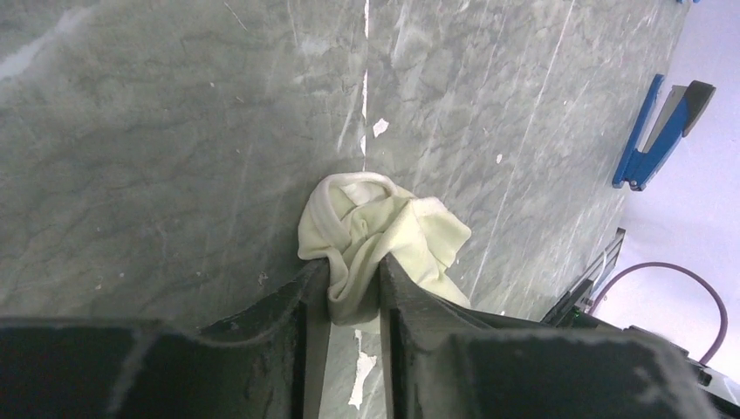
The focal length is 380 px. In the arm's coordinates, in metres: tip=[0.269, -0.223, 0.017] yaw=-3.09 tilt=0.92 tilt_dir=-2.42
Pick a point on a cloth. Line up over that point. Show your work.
Cloth: at (366, 220)
Going straight down, the gripper lands at: (353, 256)
Offset right in the picture ≈ 0.005 m
Offset up in the picture ≈ 0.015 m
Picture right, in the arm's axes = (cos(yaw), sin(yaw)) = (cos(-3.09), sin(-3.09)) = (-0.999, -0.052)
Picture up, in the arm's axes = (-sin(yaw), cos(yaw)) = (0.052, -0.999)
Move = offset right · picture right + offset up · picture up = 0.005 · (-0.999, -0.052) + 0.015 · (0.052, -0.999) = (-0.004, -0.015) m
Target = tip + move = (0.269, -0.223) + (-0.004, -0.015) = (0.265, -0.238) m
Length of the move = √((-0.004)² + (-0.015)²) = 0.016 m
Already lined up (within 0.02 m)? 0.016 < 0.02, so yes
